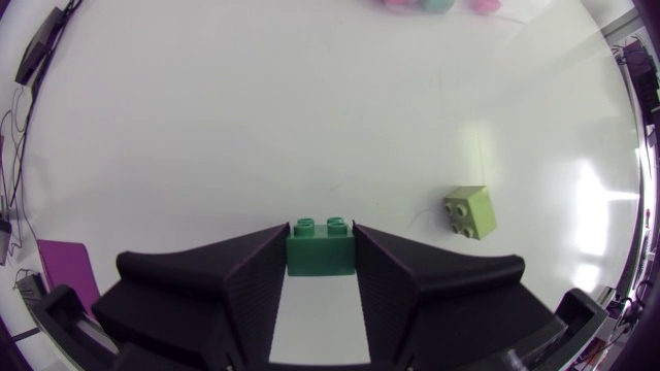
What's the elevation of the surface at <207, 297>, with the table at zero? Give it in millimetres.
116 millimeters.
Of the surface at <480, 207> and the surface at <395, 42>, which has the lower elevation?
The surface at <395, 42>.
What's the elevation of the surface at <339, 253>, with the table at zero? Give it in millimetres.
52 millimeters.
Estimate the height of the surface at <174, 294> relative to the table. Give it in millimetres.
115 millimeters.
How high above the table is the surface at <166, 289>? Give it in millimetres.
116 millimeters.
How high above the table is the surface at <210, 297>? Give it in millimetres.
116 millimeters.
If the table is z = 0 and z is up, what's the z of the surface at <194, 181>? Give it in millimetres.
0 millimeters.
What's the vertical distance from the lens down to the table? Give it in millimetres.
155 millimeters.
